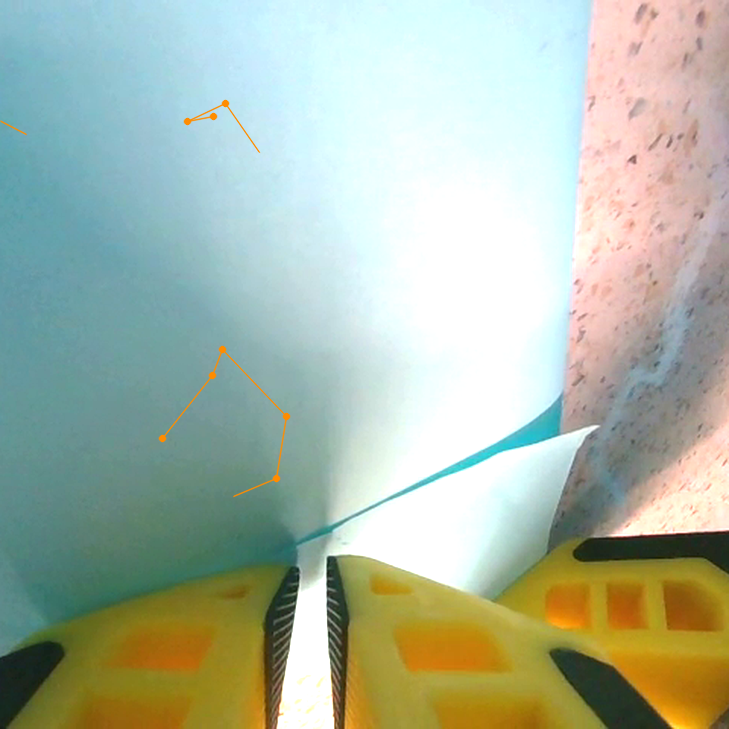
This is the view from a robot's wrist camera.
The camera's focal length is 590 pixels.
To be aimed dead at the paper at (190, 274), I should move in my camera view up.
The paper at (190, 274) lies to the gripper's left.
